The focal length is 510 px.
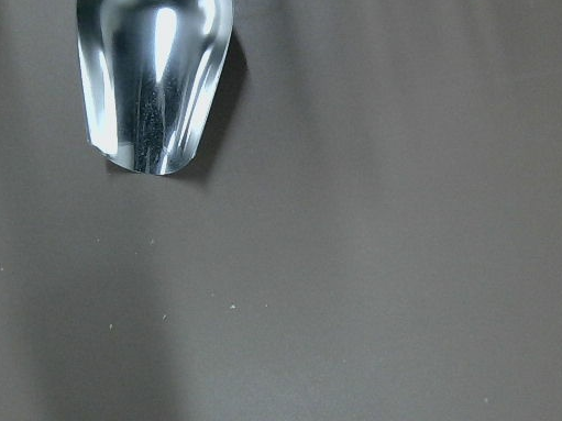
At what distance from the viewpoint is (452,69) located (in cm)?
35.2

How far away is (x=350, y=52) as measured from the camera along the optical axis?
0.35m

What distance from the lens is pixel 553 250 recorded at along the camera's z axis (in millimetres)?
351

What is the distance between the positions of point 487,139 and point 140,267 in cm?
25.0

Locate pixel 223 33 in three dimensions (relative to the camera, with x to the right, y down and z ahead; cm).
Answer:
(-3.5, -11.0, 31.3)

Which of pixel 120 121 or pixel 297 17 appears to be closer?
pixel 120 121

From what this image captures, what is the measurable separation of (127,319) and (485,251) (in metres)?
0.24

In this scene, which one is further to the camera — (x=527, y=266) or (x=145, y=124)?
(x=527, y=266)

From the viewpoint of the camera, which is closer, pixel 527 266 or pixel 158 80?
pixel 158 80

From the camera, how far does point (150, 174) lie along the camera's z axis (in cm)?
33.9

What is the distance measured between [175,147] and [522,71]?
24.1 centimetres

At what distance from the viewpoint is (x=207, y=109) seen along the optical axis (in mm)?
317

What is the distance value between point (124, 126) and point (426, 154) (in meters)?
0.20

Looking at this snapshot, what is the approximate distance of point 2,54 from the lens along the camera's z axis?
1.103ft

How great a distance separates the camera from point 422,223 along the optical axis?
13.65 inches

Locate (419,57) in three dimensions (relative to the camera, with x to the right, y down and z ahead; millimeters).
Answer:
(94, -104, 351)

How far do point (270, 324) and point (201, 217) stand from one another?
85mm

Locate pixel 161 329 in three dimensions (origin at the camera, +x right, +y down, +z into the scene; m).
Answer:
(-0.080, 0.079, 0.335)

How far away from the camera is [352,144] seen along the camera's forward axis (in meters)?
0.35

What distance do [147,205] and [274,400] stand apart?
0.15 metres

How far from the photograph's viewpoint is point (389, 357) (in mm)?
343
